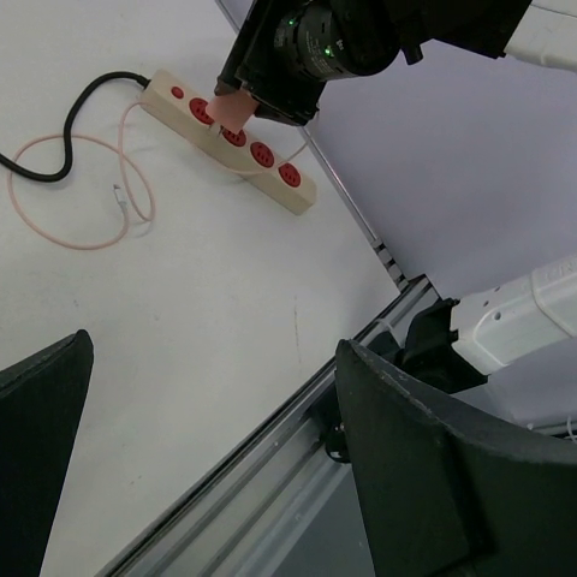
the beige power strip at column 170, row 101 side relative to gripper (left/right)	Left
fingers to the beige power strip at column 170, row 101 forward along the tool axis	41.2 cm
